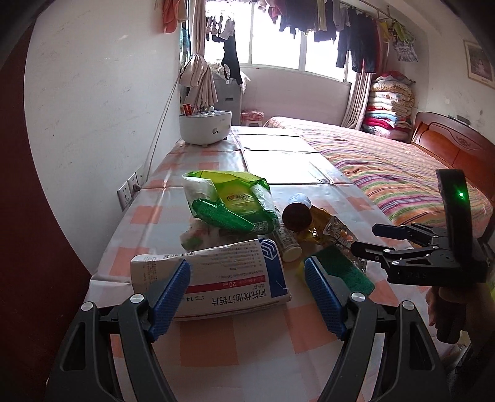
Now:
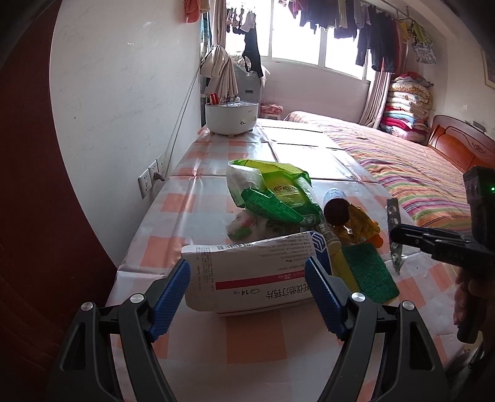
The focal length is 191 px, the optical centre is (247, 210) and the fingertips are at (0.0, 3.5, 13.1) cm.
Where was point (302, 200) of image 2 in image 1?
[255, 207]
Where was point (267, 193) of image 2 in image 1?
[217, 202]
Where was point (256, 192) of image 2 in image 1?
[205, 202]
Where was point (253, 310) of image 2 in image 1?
[205, 315]
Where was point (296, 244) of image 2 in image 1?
[241, 252]
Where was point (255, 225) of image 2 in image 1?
[206, 234]
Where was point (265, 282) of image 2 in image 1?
[209, 289]
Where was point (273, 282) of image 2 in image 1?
[218, 289]
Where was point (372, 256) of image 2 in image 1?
[340, 258]
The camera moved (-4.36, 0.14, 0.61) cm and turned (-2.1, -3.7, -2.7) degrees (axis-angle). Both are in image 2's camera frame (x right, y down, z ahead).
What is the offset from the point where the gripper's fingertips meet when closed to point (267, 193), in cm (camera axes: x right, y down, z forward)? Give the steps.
In image 1: (217, 202)
Lens distortion: small
Without the rotation = (217, 202) rotated by (2.1, 3.7, 2.7) degrees = (230, 194)
Parallax in x = 230 - 267 = -37 px
Pixels from centre = 230 - 247 = -17 px
Depth = (focal length * move right - pixels from centre * move ahead) / parallax = (191 * (-4.36) - (-17) * 0.61) / (-37) = (-832.76 - (-10.37)) / (-37) = -822.39 / (-37) = 22.2 cm
Right of the camera = (x - centre x) * depth / focal length = (267 - 247) * 22.2 / 191 = 2.3 cm
Down from the camera = (y - centre y) * depth / focal length = (193 - 210) * 22.2 / 191 = -2.0 cm
Offset = (right, down, depth) - fingertips = (2.3, -2.0, 22.2) - (0.0, 3.5, 13.1) = (2.3, -5.5, 9.1) cm
If I closed now, would that point be between the fingertips? no
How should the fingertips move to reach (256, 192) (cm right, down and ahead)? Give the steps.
In image 1: (205, 202)
Lens distortion: small
Without the rotation = (205, 202) rotated by (2.1, 3.7, 2.7) degrees = (218, 193)
Parallax in x = 218 - 256 = -38 px
Pixels from centre = 218 - 247 = -29 px
Depth = (focal length * move right - pixels from centre * move ahead) / parallax = (191 * (-4.36) - (-29) * 0.61) / (-38) = (-832.76 - (-17.69)) / (-38) = -815.07 / (-38) = 21.4 cm
Right of the camera = (x - centre x) * depth / focal length = (256 - 247) * 21.4 / 191 = 1.0 cm
Down from the camera = (y - centre y) * depth / focal length = (192 - 210) * 21.4 / 191 = -2.0 cm
Offset = (right, down, depth) - fingertips = (1.0, -2.0, 21.4) - (0.0, 3.5, 13.1) = (1.0, -5.5, 8.3) cm
If I closed now, would that point be between the fingertips? no
